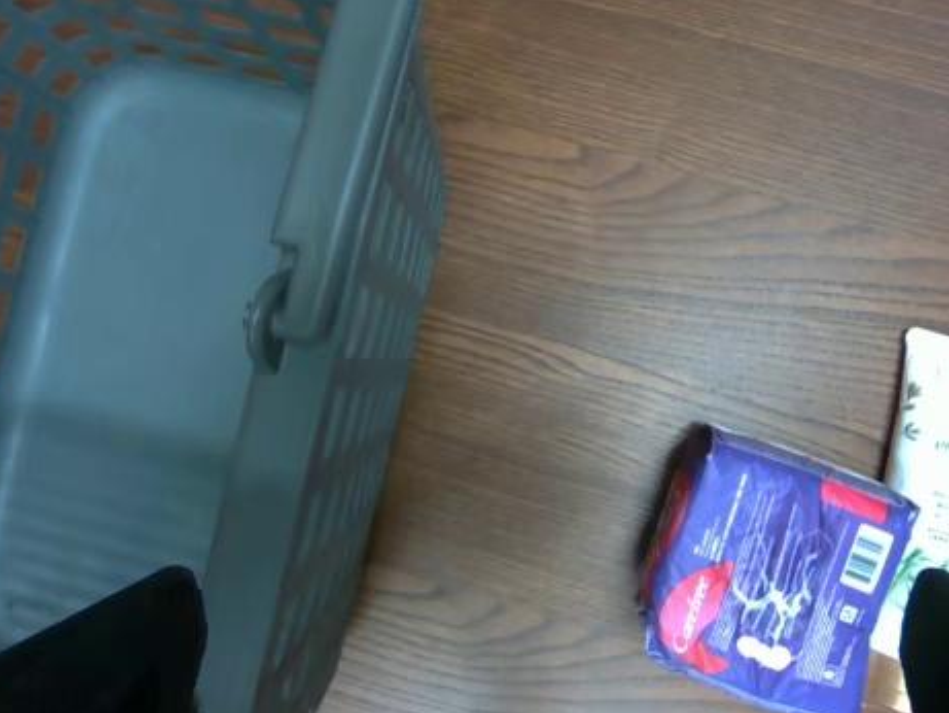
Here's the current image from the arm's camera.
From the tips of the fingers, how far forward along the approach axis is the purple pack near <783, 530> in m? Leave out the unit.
0.206

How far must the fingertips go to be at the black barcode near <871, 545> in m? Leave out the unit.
0.313

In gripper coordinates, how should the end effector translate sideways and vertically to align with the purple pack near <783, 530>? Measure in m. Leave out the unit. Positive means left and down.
[-0.126, 0.157]

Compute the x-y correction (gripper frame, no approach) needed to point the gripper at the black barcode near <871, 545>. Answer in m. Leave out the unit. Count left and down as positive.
[-0.173, 0.164]

